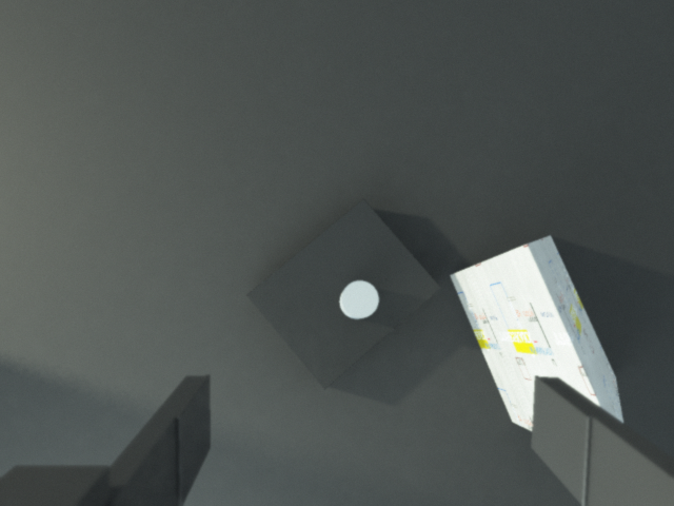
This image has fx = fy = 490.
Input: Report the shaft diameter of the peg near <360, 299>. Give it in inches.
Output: 1.1
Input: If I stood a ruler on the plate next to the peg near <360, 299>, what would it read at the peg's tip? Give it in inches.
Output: 1.2
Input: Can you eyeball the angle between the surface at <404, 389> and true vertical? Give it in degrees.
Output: 90
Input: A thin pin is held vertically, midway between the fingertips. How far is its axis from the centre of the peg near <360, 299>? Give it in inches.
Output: 1.9
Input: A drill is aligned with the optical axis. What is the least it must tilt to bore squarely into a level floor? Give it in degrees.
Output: 9
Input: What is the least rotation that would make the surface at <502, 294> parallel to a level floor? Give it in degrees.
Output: 90
